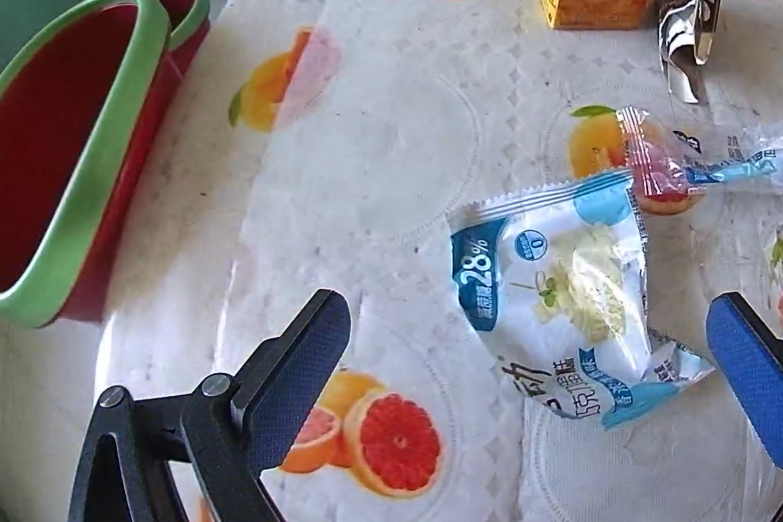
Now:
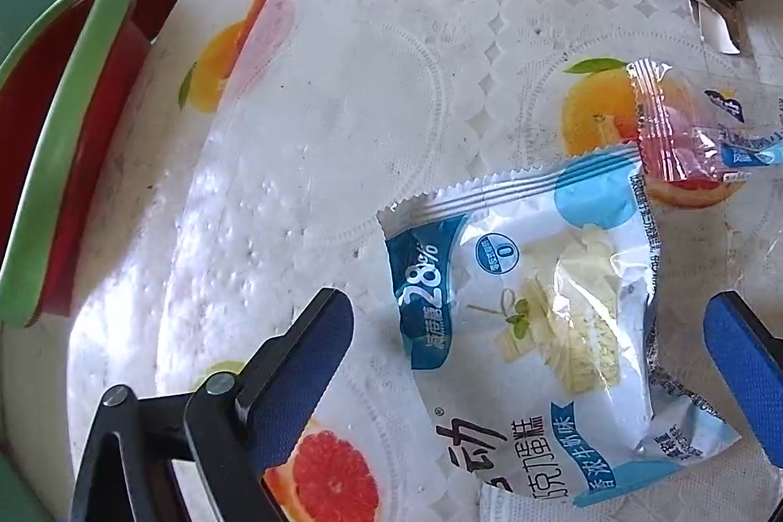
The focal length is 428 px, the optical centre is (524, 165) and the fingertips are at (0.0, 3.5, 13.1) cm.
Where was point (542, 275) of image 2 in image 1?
[564, 260]
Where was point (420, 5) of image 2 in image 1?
[452, 55]
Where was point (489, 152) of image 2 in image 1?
[519, 174]
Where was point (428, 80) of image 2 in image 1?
[466, 116]
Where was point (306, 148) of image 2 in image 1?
[367, 165]
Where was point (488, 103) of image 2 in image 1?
[515, 136]
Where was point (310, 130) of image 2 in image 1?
[369, 151]
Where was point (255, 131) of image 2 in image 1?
[315, 149]
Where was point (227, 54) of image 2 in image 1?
[277, 81]
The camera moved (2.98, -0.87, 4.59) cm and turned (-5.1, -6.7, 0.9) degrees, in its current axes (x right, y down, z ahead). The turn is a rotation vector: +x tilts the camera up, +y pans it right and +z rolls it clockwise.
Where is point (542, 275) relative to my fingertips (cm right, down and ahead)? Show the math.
Same point in image 1: (564, 260)
Lens distortion: small
Corrected for the turn = (564, 260) rotated by (5.1, 6.7, -0.9) degrees = (615, 221)
Shift in x = 615 - 542 = 73 px
Pixels from centre = 615 - 524 = 91 px
Depth = (focal length * move right - pixels from centre * move ahead) / shift = (428 * 2.98 - 91 * 4.59) / 73 = (1275.44 - 417.69) / 73 = 857.75 / 73 = 11.8 cm
Right of the camera = (x - centre x) * depth / focal length = (542 - 524) * 11.8 / 428 = 0.5 cm
Down from the camera = (y - centre y) * depth / focal length = (275 - 165) * 11.8 / 428 = 3.0 cm
From the fingertips = (right, down, depth) - fingertips = (0.5, 3.0, 11.8) - (0.0, 3.5, 13.1) = (0.5, -0.5, -1.3) cm
Between the fingers? yes
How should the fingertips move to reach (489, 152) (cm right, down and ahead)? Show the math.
Same point in image 1: (519, 174)
Lens distortion: small
Corrected for the turn = (519, 174) rotated by (5.1, 6.7, -0.9) degrees = (569, 135)
Shift in x = 569 - 489 = 80 px
Pixels from centre = 569 - 524 = 45 px
Depth = (focal length * move right - pixels from centre * move ahead) / shift = (428 * 2.98 - 45 * 4.59) / 80 = (1275.44 - 206.55) / 80 = 1068.89 / 80 = 13.4 cm
Right of the camera = (x - centre x) * depth / focal length = (489 - 524) * 13.4 / 428 = -1.1 cm
Down from the camera = (y - centre y) * depth / focal length = (152 - 165) * 13.4 / 428 = -0.4 cm
From the fingertips = (right, down, depth) - fingertips = (-1.1, -0.4, 13.4) - (0.0, 3.5, 13.1) = (-1.1, -3.9, 0.3) cm
Between the fingers? no
